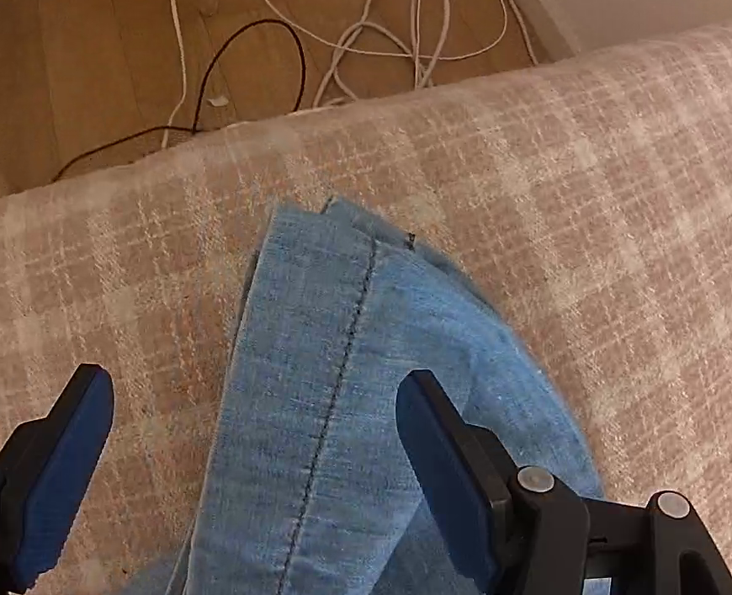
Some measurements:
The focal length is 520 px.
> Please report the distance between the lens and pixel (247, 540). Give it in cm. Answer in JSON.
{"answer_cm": 12.5}
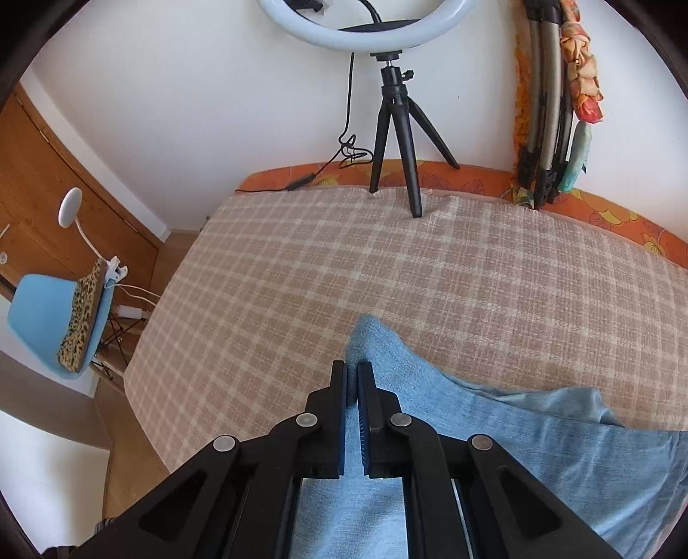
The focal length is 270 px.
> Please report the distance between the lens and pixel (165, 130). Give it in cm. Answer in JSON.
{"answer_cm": 55.3}
